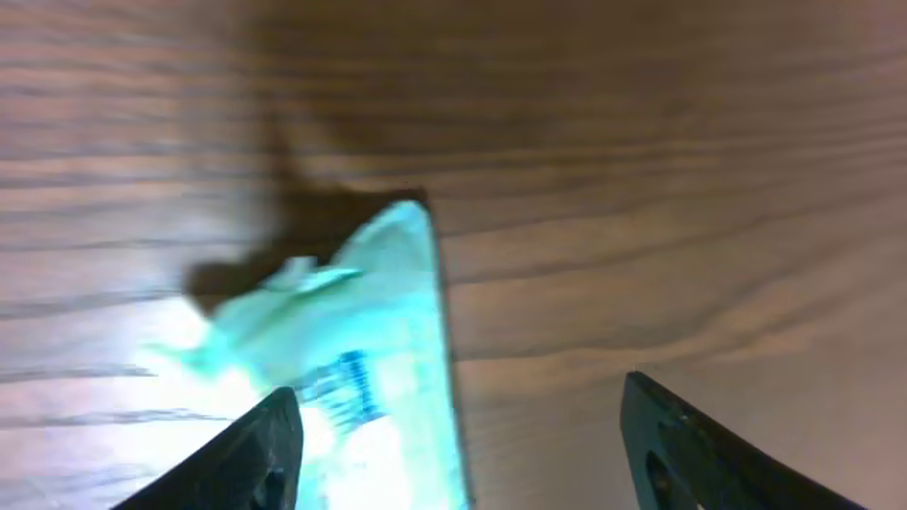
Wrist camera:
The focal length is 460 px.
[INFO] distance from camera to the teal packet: 13.1 cm
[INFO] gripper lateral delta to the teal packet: 3.3 cm left
